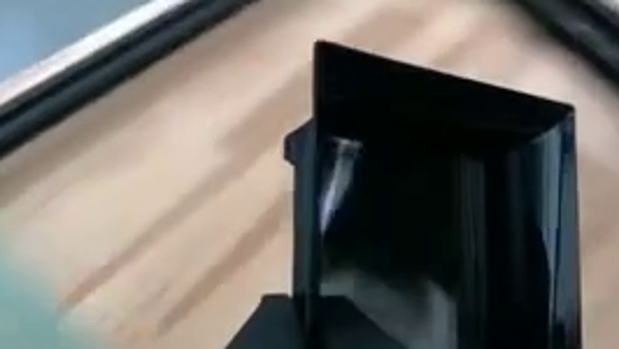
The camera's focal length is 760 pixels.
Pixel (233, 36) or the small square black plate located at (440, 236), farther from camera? pixel (233, 36)
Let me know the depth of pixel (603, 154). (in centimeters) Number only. 60.9
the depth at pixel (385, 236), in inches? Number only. 4.9
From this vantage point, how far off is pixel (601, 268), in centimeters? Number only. 53.7
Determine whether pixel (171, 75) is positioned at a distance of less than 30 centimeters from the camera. no
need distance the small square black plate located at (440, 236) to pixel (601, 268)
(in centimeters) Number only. 45.0
